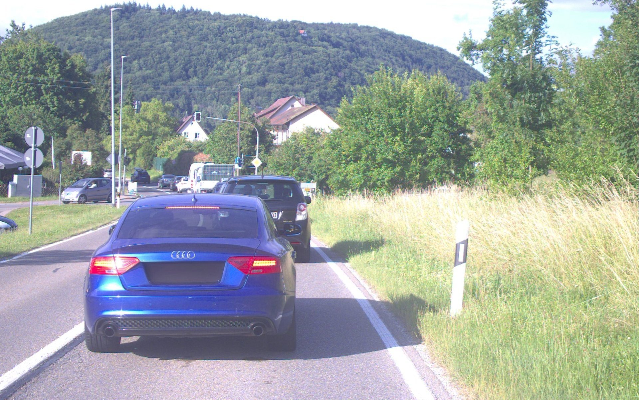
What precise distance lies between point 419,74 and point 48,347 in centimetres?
4519

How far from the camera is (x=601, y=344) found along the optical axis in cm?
929

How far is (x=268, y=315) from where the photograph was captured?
8972 mm

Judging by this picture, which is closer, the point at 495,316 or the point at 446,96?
the point at 495,316

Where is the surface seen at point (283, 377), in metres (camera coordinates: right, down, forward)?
(-0.26, 1.39, 8.80)

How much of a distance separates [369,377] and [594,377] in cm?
201

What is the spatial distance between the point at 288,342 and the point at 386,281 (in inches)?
245

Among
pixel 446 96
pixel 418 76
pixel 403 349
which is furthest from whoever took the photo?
pixel 446 96

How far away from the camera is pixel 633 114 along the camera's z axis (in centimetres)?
1932

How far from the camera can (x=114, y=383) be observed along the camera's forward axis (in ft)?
28.3

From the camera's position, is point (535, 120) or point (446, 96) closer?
point (535, 120)

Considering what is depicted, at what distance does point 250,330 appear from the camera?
9.01 meters

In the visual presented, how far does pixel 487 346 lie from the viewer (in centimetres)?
917

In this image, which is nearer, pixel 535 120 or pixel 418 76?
pixel 535 120

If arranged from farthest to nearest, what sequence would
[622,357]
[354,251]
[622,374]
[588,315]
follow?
[354,251]
[588,315]
[622,357]
[622,374]

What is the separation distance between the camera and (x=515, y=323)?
32.4 feet

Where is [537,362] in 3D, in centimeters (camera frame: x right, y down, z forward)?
(162, 121, 839)

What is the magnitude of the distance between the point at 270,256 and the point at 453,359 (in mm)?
1798

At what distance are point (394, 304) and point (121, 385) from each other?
20.3 ft

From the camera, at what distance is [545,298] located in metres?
12.3

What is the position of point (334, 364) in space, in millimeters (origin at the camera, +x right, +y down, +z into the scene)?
(147, 1403, 9579)

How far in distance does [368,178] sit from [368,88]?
5001mm

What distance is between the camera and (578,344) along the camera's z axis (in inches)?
344
